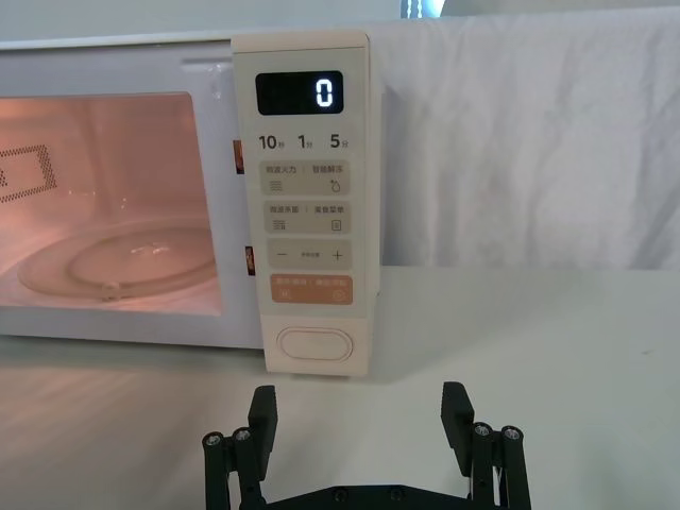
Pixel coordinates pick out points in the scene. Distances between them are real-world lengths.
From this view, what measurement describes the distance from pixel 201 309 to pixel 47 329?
145mm

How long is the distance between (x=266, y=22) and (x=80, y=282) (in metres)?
0.59

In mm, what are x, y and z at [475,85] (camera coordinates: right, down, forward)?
(176, -223, 539)

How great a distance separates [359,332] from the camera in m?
0.31

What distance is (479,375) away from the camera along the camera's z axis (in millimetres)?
342

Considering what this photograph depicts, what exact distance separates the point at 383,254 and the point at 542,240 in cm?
23.1

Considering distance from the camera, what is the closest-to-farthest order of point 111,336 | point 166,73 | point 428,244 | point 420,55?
point 166,73 → point 111,336 → point 420,55 → point 428,244

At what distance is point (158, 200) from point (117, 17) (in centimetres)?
45.1

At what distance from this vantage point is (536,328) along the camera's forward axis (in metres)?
0.40

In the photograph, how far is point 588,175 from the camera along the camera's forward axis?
1.846 feet

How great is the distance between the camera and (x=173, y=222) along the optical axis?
56.6cm

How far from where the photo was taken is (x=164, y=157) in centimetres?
57.8

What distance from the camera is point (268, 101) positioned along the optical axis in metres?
0.25

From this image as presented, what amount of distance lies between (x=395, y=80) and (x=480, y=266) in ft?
0.96

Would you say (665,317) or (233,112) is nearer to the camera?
(233,112)

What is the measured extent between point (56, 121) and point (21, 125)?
2.29 inches

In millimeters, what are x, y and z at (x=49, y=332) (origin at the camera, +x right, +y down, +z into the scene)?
(-254, 65, 363)

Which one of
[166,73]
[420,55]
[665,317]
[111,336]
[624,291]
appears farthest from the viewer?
[420,55]

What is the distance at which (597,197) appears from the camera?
571mm

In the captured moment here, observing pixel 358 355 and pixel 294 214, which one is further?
pixel 358 355

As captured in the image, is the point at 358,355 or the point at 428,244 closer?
the point at 358,355

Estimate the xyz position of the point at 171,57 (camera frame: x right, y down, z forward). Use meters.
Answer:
(-0.101, -0.120, 0.249)

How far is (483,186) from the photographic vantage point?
0.58 metres
